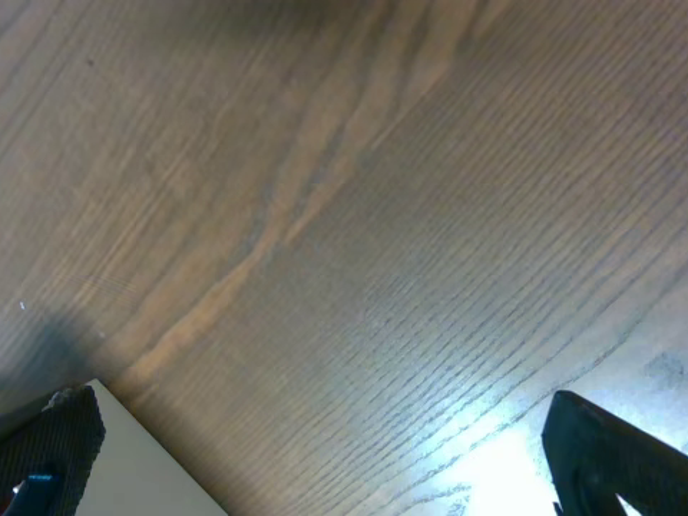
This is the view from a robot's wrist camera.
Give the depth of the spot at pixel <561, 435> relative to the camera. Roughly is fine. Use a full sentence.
The camera sees the spot at pixel <561, 435> at a depth of 9 cm.

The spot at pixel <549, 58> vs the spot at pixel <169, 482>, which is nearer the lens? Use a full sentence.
From the camera's viewpoint, the closer of the spot at pixel <549, 58> and the spot at pixel <169, 482> is the spot at pixel <549, 58>.

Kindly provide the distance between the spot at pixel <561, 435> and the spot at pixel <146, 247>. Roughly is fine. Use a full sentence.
The direct distance between the spot at pixel <561, 435> and the spot at pixel <146, 247> works out to 27 cm.

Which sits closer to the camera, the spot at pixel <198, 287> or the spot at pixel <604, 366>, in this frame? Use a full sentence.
Comparing how far the spot at pixel <198, 287> and the spot at pixel <604, 366> are from the camera, the nearer is the spot at pixel <604, 366>.

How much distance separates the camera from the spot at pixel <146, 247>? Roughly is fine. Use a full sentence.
The spot at pixel <146, 247> is at a depth of 30 cm.

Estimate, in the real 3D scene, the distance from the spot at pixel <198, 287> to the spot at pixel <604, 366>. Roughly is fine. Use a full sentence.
A string stretched from the spot at pixel <198, 287> to the spot at pixel <604, 366> would measure 24 cm.

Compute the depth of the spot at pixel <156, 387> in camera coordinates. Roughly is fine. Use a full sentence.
The z-distance from the camera to the spot at pixel <156, 387> is 32 cm.

